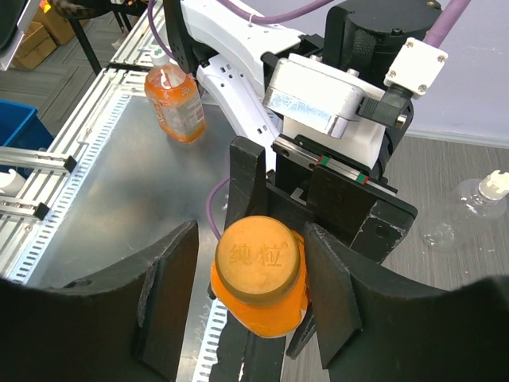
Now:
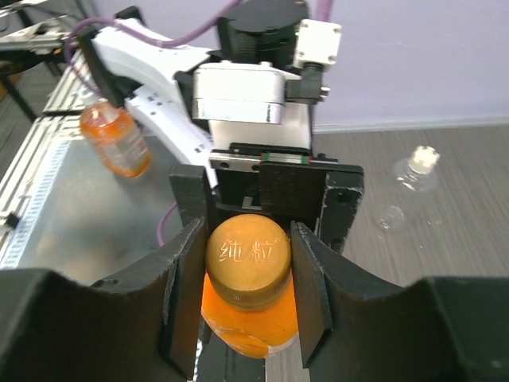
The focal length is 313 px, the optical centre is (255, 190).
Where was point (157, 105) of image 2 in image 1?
[229, 77]
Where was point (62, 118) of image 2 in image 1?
[126, 71]
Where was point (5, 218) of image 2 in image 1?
[64, 160]
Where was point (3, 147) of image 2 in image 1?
[64, 88]
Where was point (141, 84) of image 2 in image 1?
[217, 54]
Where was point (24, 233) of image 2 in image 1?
[78, 178]
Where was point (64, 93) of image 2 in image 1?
[132, 47]
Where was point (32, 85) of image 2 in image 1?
[97, 31]
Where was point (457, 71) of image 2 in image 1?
out of view
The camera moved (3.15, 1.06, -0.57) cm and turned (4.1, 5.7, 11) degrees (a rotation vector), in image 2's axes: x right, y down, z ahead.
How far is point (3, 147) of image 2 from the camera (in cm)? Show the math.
Same point in image 1: (64, 88)
Lens distortion: small
Corrected for the turn = (64, 88) rotated by (-4.1, -5.7, -11) degrees = (7, 149)
Shift in x = 7 − 3 = 4 px, too small to triangulate
Depth ≈ 191.8 cm
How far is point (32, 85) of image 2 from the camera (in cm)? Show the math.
Same point in image 1: (97, 31)
Lens distortion: small
Corrected for the turn = (97, 31) rotated by (-4.1, -5.7, -11) degrees = (35, 86)
Shift in x = 35 − 32 = 3 px, too small to triangulate
Depth ≈ 219.9 cm
